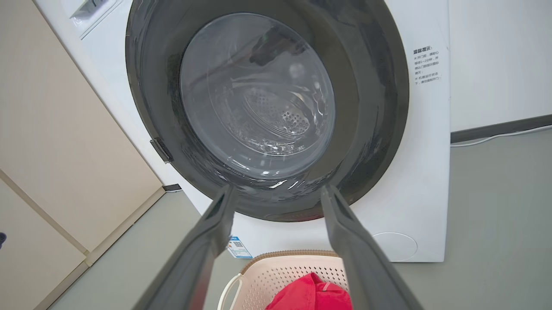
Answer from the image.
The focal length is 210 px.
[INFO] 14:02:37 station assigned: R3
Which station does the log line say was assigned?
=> The assigned station is R3.
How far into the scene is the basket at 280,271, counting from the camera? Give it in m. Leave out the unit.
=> 0.486
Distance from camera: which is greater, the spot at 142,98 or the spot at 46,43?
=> spot at 46,43
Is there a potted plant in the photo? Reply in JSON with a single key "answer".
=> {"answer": "no"}
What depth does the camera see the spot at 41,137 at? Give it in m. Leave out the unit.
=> 0.719
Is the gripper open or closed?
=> The gripper is open.
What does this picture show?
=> A gripper's two dark fingers point toward a white washing machine with a round dark door, with a basket holding red fabric on the floor in front of it.
